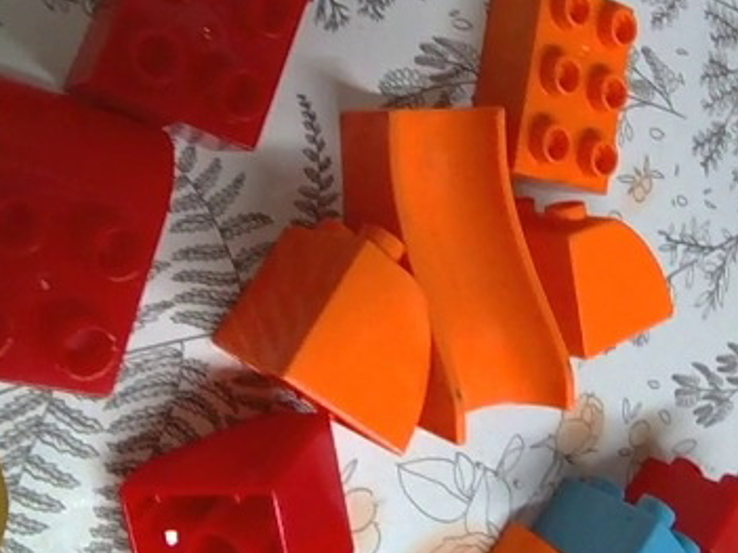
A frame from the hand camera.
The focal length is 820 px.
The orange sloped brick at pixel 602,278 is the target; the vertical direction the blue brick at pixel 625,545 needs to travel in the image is up.
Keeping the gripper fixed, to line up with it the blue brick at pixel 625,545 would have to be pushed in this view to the left.
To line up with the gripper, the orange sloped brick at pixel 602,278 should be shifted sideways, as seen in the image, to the left.
